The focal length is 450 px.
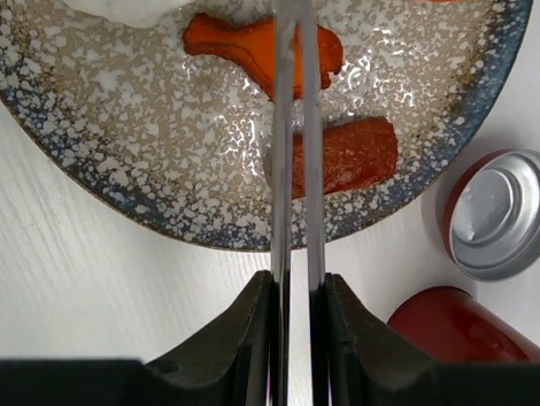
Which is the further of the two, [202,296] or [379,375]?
[202,296]

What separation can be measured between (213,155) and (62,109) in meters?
0.071

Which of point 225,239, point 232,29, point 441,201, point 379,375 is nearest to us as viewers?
point 379,375

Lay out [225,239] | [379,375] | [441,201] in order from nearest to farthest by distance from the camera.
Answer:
[379,375] → [225,239] → [441,201]

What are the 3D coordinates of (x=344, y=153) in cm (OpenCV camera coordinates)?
(3.8, -2.5, 23.1)

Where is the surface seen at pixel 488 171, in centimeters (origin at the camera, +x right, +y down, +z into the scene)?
(14.6, -2.1, 28.8)

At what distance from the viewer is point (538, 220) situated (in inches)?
11.45

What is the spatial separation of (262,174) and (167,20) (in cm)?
8.6

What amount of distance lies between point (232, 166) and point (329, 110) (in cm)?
6.0

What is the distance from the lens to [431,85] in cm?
25.3

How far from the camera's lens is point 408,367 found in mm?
71

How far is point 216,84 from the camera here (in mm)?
226

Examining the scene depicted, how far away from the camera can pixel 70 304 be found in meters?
0.247

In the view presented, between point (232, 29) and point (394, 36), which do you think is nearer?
point (232, 29)

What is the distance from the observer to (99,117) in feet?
0.709

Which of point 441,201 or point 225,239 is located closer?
point 225,239

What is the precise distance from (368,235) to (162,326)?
0.136 m

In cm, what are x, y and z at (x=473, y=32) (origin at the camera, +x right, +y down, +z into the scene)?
(11.5, -9.6, 24.8)

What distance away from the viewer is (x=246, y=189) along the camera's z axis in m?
0.244

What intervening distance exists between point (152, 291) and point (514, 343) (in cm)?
21.0

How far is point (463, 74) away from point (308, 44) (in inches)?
4.46

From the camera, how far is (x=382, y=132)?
0.240m

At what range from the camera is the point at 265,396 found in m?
0.103
